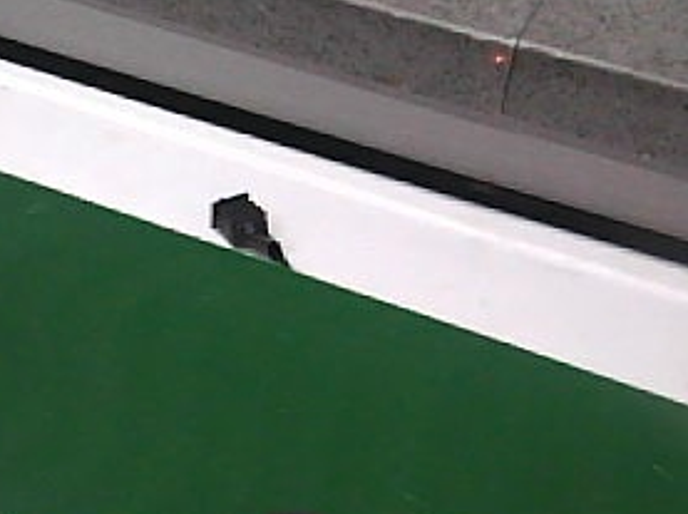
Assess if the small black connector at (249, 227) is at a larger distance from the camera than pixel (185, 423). Yes
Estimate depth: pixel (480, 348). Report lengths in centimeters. The camera is 42.9 centimeters from pixel (480, 348).
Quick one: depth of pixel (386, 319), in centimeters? It's roughly 43.5 centimeters from the lens.
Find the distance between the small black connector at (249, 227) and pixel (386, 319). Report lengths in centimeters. About 14.5 centimeters.
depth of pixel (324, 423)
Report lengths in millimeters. Pixel (324, 423) sits about 393 millimeters away.
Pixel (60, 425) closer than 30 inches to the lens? Yes
